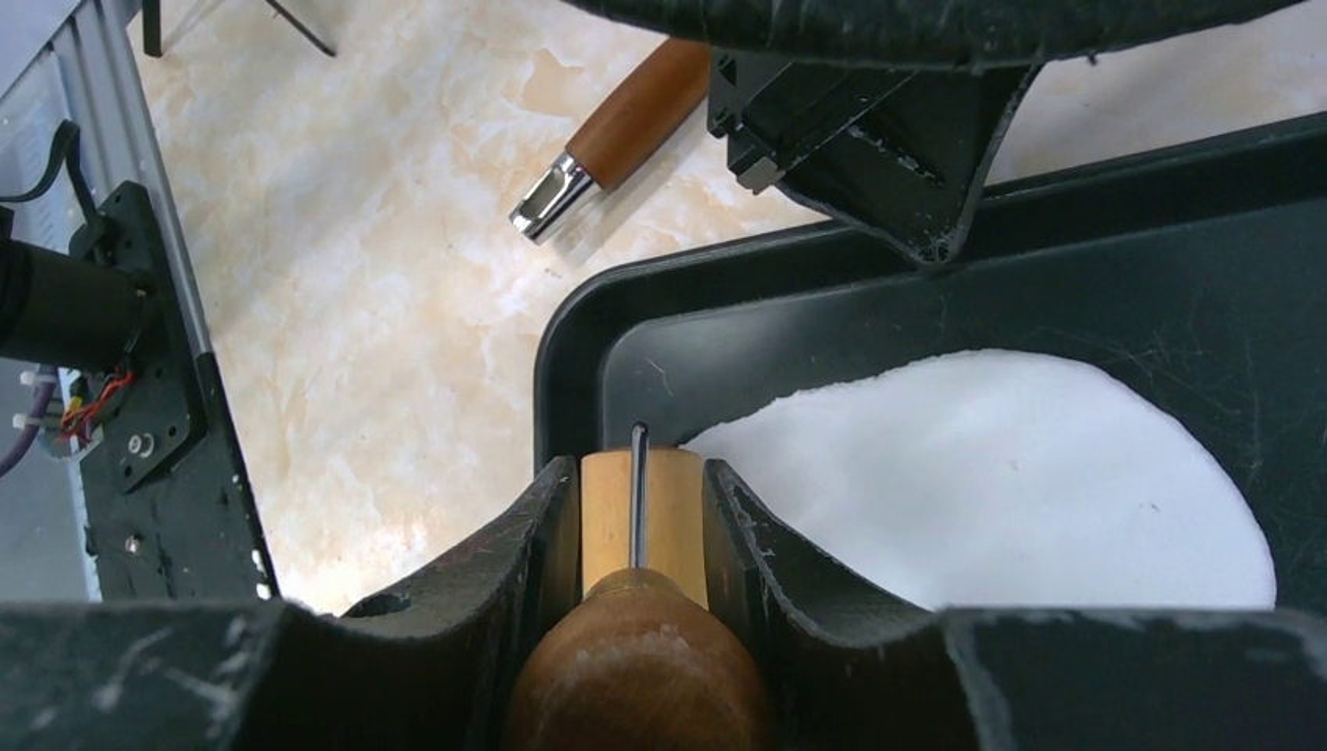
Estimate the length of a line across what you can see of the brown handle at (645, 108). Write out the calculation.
True size ~ 2.7 cm
Edge pixels: (621, 84), (671, 134)
Size in pixels = sqrt((671 - 621)**2 + (134 - 84)**2) = 71 px
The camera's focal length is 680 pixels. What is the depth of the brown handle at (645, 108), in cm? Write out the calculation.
Distance from the camera = focal length * true size / size in pixels = 680 * 2.7 / 71 = 25.9 cm
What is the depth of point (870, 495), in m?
0.216
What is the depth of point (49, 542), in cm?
40.2
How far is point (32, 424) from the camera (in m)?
0.424
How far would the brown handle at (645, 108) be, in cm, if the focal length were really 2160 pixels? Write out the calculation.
Distance from the camera = focal length * true size / size in pixels = 2160 * 2.7 / 71 = 82.1 cm
